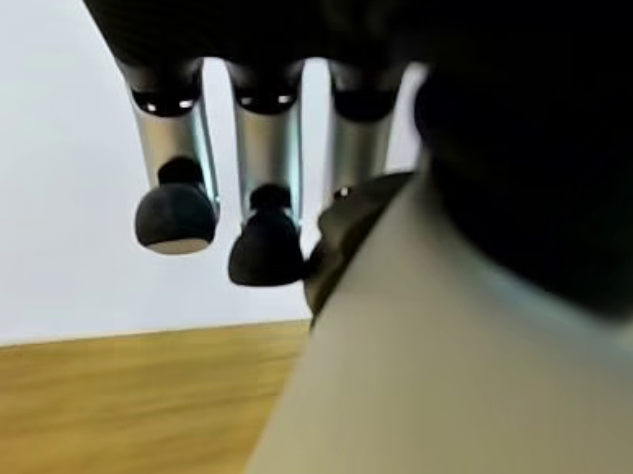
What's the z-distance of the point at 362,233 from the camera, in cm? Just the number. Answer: 7.8
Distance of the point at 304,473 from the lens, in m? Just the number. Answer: 0.062
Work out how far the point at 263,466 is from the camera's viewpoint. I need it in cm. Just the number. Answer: 7.1
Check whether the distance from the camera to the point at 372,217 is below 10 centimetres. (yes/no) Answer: Yes.
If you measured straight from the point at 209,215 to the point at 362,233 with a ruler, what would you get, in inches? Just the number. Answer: 1.8
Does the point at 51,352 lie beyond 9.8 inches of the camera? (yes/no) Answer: No.
